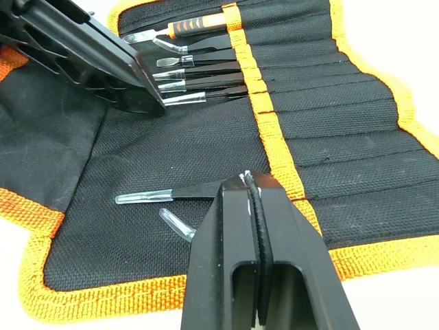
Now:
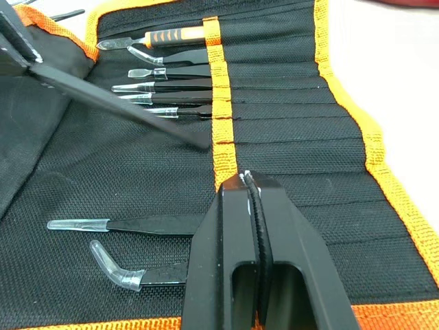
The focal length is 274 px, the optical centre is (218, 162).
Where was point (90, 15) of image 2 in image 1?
[110, 13]
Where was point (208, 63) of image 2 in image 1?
[231, 47]
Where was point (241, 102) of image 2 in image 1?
[271, 80]
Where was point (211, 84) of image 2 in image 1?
[239, 67]
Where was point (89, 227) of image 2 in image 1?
[155, 198]
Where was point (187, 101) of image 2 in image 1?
[219, 84]
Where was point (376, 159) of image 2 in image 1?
[407, 117]
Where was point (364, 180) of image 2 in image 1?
[400, 135]
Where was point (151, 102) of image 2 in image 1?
[185, 89]
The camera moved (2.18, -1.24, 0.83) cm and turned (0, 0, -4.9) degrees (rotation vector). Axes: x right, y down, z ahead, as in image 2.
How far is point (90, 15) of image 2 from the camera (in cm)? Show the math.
In image 1: (110, 13)
Lens distortion: small
Corrected for the turn = (110, 13) rotated by (0, 0, 4.9) degrees = (123, 4)
Parallax in x = 123 - 90 = 33 px
Pixels from centre = 123 - 218 = -95 px
Depth = (focal length · move right - pixels from centre · move ahead) / parallax = (274 · 2.18 - (-95) · 0.83) / 33 = (597.32 - (-78.85)) / 33 = 676.17 / 33 = 20.5 cm
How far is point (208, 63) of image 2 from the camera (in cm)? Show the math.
In image 1: (231, 47)
Lens distortion: small
Corrected for the turn = (231, 47) rotated by (0, 0, 4.9) degrees = (241, 49)
Parallax in x = 241 - 208 = 33 px
Pixels from centre = 241 - 218 = 23 px
Depth = (focal length · move right - pixels from centre · move ahead) / parallax = (274 · 2.18 - 23 · 0.83) / 33 = (597.32 - 19.09) / 33 = 578.23 / 33 = 17.5 cm
